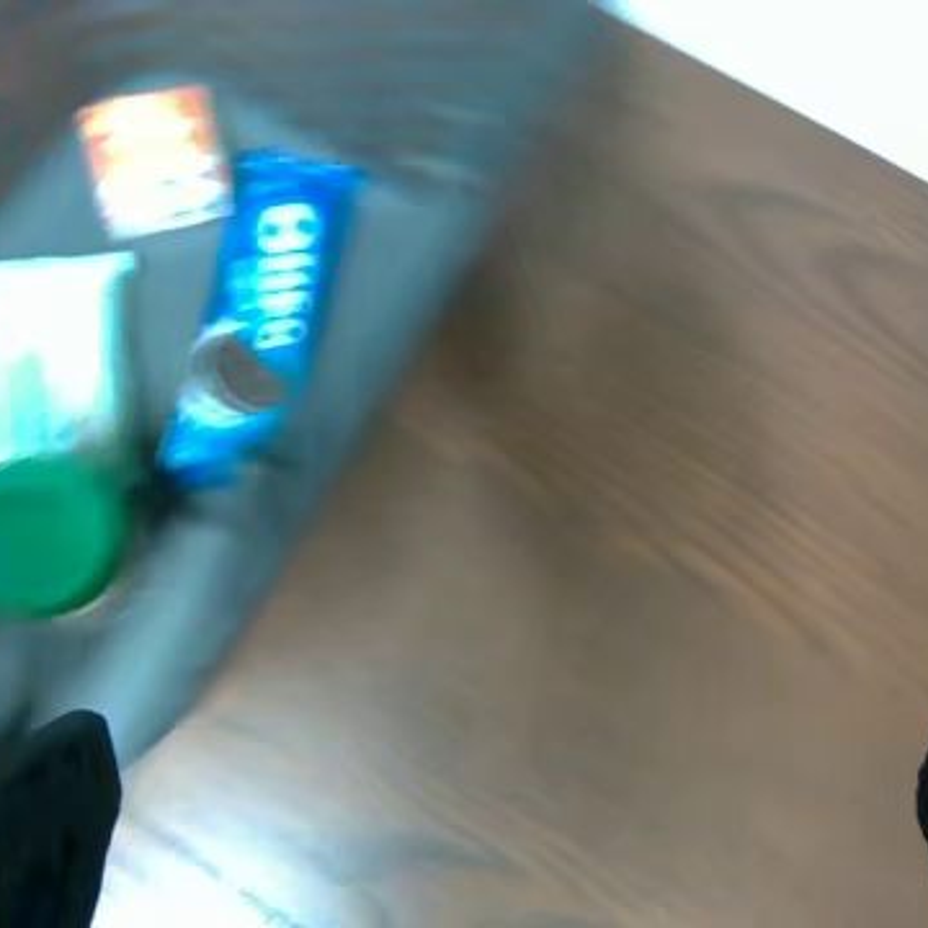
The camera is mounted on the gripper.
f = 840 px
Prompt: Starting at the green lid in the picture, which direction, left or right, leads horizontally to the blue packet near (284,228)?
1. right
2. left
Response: 1. right

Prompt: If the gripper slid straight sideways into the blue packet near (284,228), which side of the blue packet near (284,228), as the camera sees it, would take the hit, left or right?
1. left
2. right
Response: 2. right

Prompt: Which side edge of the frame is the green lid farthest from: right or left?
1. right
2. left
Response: 1. right

